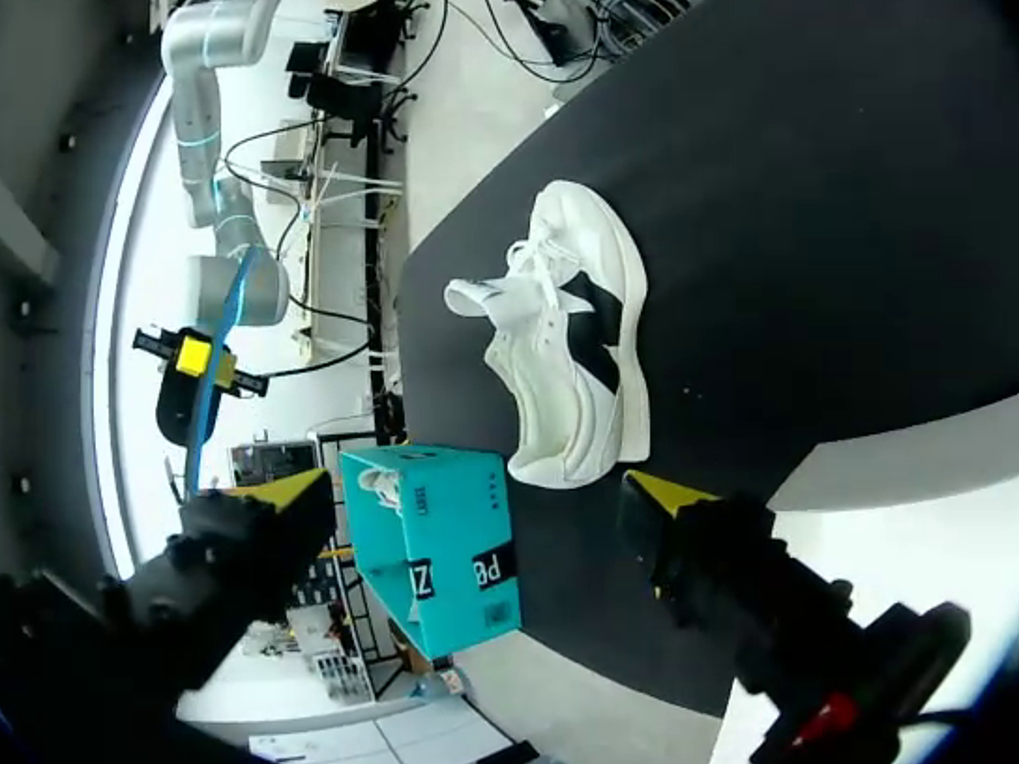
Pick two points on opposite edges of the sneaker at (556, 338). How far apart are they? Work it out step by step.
Actual span ≈ 14.8 cm
Edge pixels: (487, 364), (642, 307)
Span in the image = √((642 − 487)² + (364 − 307)²) = 165 px
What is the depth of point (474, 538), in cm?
48.3
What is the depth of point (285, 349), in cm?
302.2
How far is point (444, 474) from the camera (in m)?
0.49
